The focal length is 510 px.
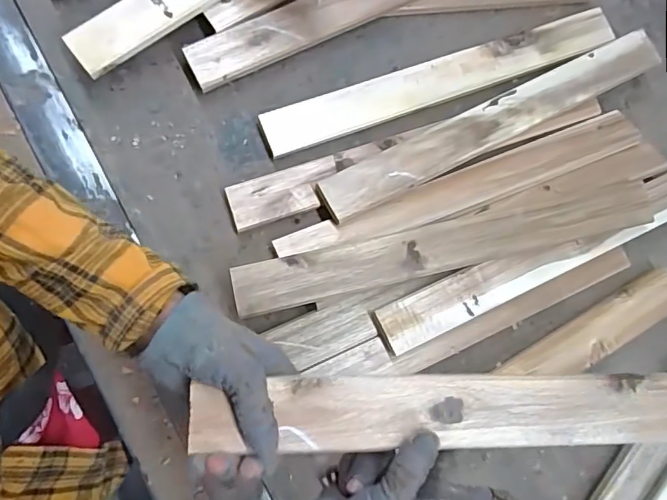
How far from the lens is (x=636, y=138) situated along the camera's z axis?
617 mm

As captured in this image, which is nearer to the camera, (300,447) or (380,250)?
(300,447)

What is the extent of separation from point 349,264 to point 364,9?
11.88 inches

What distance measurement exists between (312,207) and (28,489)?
1.144ft

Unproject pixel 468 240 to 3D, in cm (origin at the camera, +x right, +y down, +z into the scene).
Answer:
(14.1, -1.0, 53.2)

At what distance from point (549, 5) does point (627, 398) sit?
1.657ft

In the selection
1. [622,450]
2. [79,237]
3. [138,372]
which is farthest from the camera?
[622,450]

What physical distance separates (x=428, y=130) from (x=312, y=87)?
0.463 feet

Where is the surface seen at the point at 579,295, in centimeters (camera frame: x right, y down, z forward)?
(28.4, 5.2, 59.3)

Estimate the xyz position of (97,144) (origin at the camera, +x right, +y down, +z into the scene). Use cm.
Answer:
(-24.9, -11.2, 53.1)

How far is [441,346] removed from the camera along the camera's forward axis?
21.27 inches

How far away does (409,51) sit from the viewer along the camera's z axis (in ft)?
2.000

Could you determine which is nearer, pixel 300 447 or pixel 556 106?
pixel 300 447

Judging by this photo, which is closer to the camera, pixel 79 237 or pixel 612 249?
pixel 79 237

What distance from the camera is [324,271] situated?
503 mm

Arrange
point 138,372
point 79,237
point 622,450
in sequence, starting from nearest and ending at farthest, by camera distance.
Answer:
point 79,237 → point 138,372 → point 622,450

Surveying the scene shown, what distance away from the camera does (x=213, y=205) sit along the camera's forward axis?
545 millimetres

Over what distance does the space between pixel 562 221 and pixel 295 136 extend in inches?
12.10

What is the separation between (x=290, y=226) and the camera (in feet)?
1.824

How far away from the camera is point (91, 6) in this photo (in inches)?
21.62

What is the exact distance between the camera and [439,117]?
0.604m

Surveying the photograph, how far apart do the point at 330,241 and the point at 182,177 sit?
0.174 meters

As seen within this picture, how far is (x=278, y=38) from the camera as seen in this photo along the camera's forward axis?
56.0 centimetres
